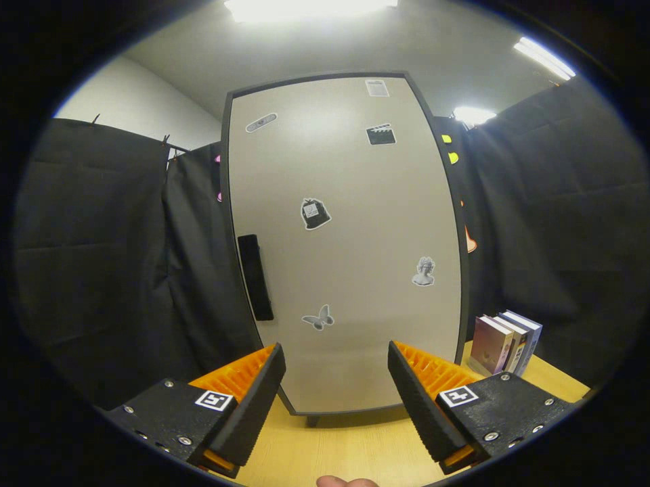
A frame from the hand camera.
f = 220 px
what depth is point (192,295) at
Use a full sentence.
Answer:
In this image, the depth of point (192,295) is roughly 83.2 centimeters.
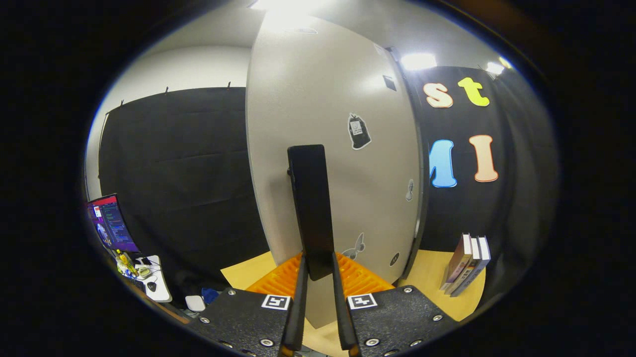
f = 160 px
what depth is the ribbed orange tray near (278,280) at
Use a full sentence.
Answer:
In this image, the depth of the ribbed orange tray near (278,280) is roughly 9.3 centimeters.
